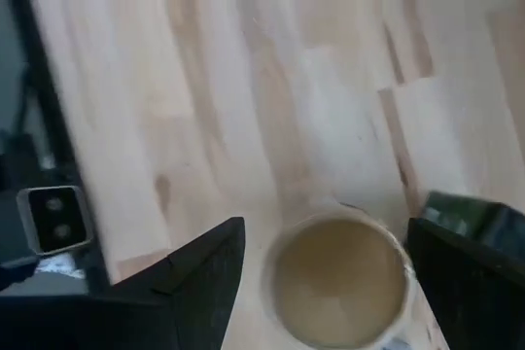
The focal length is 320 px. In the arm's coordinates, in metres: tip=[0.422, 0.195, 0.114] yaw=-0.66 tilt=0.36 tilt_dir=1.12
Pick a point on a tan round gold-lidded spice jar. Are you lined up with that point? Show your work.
Tan round gold-lidded spice jar: pixel (336, 277)
Where the gripper would land: (327, 223)
Offset right in the image ≈ 0.003 m
Offset up in the image ≈ -0.020 m
Image right, in the arm's axes = (cos(yaw), sin(yaw)) = (cos(-0.66), sin(-0.66)) = (0.790, -0.613)
Image up, in the arm's axes = (-sin(yaw), cos(yaw)) = (0.613, 0.790)
Move = offset right · image right + offset up · image up = 0.003 · (0.790, -0.613) + (-0.020) · (0.613, 0.790) = (-0.010, -0.018) m
Target = tip + move = (0.422, 0.195) + (-0.010, -0.018) = (0.412, 0.177) m
Distance to move = √((-0.010)² + (-0.018)²) = 0.021 m
Lined up (within 0.02 m)? 0.021 ≥ 0.02, so no
